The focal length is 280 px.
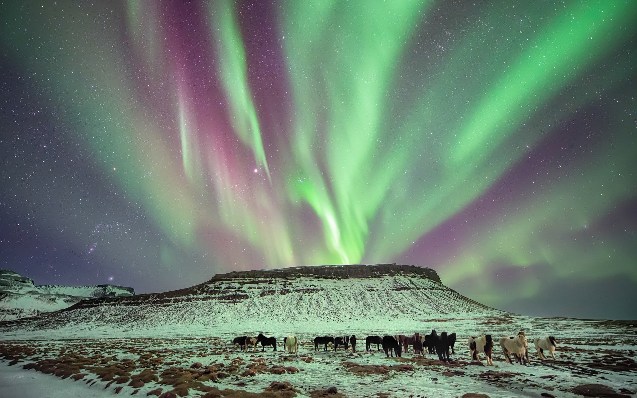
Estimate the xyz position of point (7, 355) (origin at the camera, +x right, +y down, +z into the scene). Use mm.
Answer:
(-33468, 16886, 30141)

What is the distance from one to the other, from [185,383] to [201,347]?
77.7 feet

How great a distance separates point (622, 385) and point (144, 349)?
137 ft

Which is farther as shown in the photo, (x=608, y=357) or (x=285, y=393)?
(x=608, y=357)

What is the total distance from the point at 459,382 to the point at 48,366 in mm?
29105

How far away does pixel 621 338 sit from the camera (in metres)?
30.1

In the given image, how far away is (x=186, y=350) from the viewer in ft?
104

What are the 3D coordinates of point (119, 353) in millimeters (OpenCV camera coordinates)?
(-21816, 16912, 30641)

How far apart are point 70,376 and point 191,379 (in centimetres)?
979

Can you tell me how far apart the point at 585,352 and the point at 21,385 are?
129ft

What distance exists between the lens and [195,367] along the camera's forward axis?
19.2 m

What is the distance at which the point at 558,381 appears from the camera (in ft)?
42.8

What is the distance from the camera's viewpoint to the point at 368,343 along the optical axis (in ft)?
88.4

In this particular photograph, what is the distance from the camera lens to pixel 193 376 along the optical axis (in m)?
15.8

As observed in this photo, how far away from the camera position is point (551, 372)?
1479cm

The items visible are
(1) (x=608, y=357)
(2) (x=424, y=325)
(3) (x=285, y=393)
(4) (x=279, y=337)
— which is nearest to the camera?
(3) (x=285, y=393)

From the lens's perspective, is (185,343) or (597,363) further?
(185,343)

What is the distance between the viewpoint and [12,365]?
2452 centimetres

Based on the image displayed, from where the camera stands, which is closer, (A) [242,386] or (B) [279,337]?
(A) [242,386]

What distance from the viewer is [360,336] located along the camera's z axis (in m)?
43.1

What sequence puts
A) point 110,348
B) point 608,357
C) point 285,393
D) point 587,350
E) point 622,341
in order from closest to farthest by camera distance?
point 285,393
point 608,357
point 587,350
point 622,341
point 110,348

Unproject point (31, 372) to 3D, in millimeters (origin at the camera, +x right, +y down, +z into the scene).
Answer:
(-21559, 13025, 20984)

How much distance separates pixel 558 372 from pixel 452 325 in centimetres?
5569
